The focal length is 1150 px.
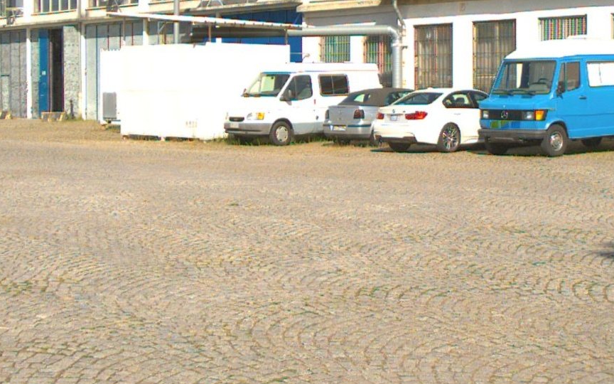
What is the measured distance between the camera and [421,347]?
7392 mm

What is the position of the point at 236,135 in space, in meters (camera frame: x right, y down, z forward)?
(-2.00, -1.54, 32.52)

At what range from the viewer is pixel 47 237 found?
11492 mm

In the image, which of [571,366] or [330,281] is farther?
[330,281]

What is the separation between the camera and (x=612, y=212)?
14275mm

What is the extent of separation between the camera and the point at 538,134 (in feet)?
79.5

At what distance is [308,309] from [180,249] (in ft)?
9.13

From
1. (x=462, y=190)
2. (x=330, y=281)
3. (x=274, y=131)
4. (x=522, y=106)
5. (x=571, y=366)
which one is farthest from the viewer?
(x=274, y=131)

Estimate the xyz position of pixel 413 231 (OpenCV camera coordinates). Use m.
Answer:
(1.14, 0.40, 12.20)

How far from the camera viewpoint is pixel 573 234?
12346mm

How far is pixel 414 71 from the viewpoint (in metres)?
35.8

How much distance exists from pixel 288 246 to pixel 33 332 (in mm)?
4078

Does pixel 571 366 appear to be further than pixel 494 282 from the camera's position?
No

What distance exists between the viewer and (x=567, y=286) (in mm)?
9471

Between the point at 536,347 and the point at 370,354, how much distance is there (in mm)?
1098

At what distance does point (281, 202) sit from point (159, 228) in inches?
114

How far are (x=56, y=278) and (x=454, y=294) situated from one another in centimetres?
317

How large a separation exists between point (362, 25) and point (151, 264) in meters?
28.7

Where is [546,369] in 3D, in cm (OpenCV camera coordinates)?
(141, 99, 680)

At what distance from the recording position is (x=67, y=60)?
5090cm

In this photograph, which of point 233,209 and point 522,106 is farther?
point 522,106

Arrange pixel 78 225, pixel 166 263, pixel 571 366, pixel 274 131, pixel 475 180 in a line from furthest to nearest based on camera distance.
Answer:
1. pixel 274 131
2. pixel 475 180
3. pixel 78 225
4. pixel 166 263
5. pixel 571 366

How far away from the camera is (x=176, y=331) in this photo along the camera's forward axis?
300 inches
